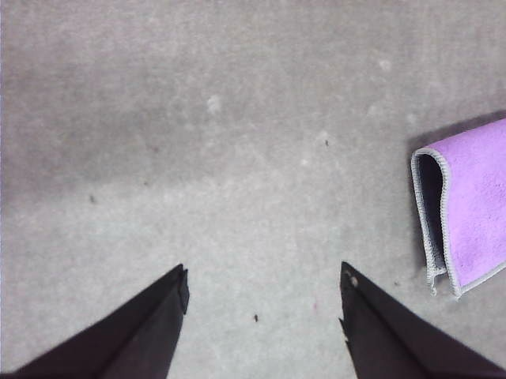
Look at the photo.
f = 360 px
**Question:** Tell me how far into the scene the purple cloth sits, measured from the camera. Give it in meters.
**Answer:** Estimated at 0.286 metres.

